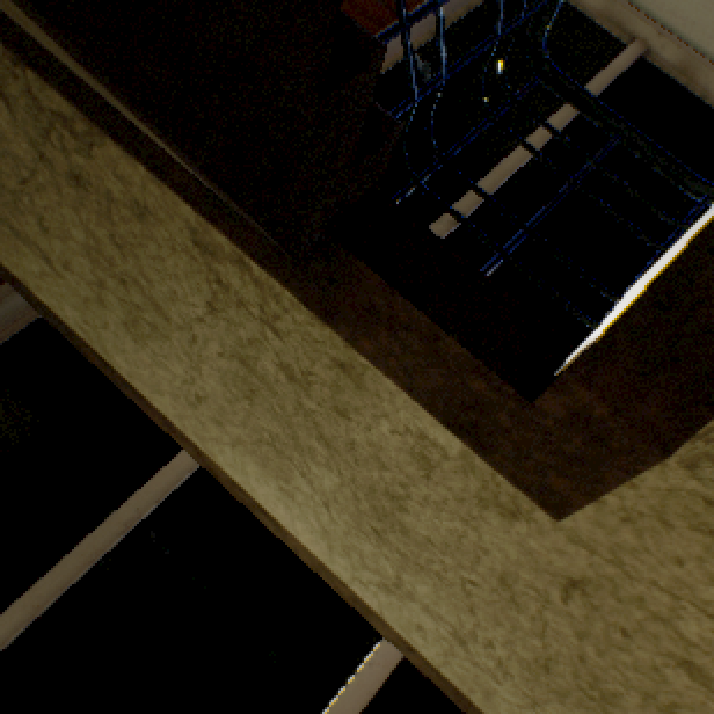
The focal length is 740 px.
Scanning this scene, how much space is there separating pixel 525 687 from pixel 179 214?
204 cm

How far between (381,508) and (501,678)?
0.88 metres

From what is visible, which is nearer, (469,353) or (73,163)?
(469,353)

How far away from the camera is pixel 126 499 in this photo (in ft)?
12.0

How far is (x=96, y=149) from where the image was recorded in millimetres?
2202

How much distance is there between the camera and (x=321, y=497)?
282 cm

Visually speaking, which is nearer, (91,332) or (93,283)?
(93,283)

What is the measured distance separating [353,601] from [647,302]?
8.01 feet

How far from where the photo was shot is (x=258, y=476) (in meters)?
3.16

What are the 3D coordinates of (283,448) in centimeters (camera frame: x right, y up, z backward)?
(-28, -35, -275)

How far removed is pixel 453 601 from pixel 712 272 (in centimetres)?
166

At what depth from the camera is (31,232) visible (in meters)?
3.08

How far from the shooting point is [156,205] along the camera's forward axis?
7.14 ft

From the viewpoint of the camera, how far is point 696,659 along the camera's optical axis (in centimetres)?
182

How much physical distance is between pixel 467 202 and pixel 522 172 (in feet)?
2.02

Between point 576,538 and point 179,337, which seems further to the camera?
point 179,337

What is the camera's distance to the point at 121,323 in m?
3.06

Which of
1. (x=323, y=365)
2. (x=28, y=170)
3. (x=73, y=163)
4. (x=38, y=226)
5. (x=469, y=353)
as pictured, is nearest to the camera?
(x=469, y=353)

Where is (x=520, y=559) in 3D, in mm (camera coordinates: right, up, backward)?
(458, -577, -2093)

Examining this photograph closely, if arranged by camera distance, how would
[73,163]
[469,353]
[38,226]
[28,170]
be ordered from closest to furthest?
[469,353] < [73,163] < [28,170] < [38,226]

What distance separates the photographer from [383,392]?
200cm

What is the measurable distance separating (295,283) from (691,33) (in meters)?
5.55

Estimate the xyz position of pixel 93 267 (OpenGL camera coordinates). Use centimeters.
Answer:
(-102, 34, -286)
